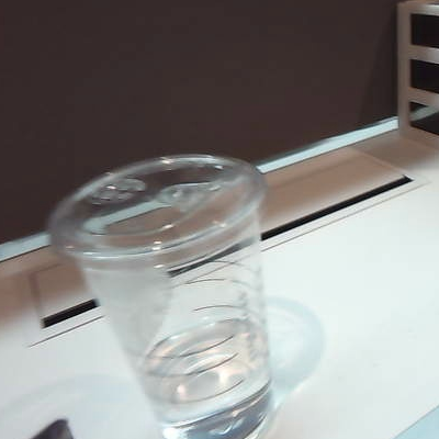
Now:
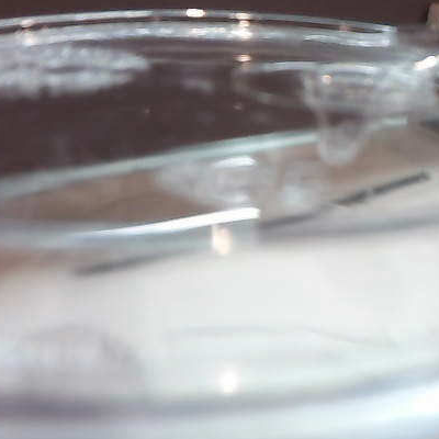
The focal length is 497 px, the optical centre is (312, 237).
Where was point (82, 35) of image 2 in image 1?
hidden
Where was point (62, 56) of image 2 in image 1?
hidden
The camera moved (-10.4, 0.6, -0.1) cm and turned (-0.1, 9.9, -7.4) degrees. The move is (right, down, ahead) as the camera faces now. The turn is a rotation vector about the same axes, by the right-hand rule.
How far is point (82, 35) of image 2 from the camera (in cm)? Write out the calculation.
In image 1: hidden, so can't triangulate
Estimated depth ≈ 48.2 cm
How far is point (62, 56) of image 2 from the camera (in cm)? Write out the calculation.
In image 1: hidden, so can't triangulate
Estimated depth ≈ 47.1 cm
